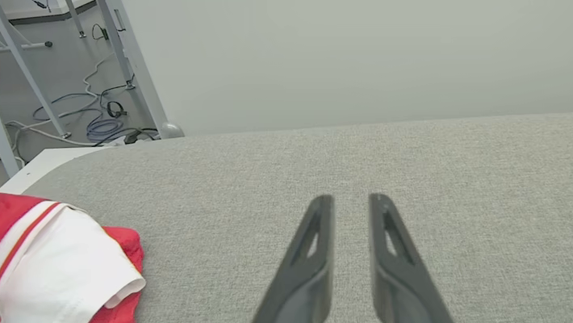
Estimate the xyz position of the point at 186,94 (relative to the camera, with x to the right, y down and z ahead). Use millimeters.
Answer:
(-178, -121, 743)

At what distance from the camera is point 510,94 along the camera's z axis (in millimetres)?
607

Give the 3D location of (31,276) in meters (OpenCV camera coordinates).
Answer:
(-0.166, 0.076, 0.272)

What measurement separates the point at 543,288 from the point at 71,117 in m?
1.584

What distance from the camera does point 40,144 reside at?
135.2 centimetres

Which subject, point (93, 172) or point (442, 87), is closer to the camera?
point (93, 172)

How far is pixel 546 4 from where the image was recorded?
523 millimetres

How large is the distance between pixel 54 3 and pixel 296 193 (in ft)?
8.068

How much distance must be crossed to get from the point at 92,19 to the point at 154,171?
2.452 m

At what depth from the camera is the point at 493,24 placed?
0.555 metres

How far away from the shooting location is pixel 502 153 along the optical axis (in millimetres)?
358

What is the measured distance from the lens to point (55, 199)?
43.2 centimetres

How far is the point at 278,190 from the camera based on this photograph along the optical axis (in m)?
0.362

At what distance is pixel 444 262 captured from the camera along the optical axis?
261 mm

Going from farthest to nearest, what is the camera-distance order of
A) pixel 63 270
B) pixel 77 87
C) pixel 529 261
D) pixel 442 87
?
pixel 77 87
pixel 442 87
pixel 63 270
pixel 529 261

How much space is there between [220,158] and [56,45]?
2274 mm

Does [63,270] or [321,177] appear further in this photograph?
[321,177]

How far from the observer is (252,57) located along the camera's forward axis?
0.672m

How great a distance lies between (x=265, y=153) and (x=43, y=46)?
2344mm

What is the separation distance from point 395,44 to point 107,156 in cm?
43.4

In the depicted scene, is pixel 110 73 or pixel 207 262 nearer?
pixel 207 262

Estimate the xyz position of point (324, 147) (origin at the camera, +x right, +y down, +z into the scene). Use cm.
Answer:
(4.2, -1.5, 42.2)

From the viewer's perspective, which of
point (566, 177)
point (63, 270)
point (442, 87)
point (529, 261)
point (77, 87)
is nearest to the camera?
point (529, 261)
